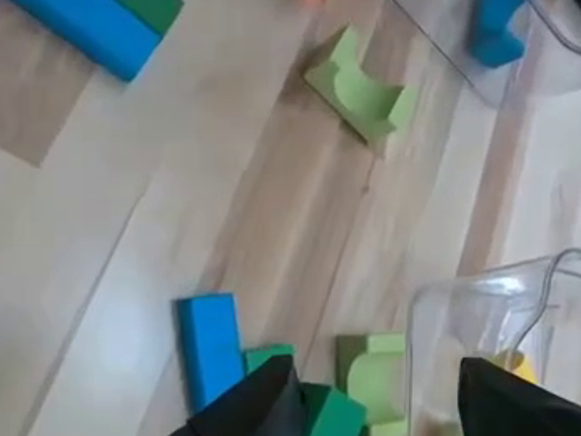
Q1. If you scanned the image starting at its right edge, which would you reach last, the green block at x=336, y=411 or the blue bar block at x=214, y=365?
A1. The blue bar block

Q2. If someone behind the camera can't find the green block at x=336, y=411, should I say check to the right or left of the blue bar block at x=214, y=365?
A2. Right

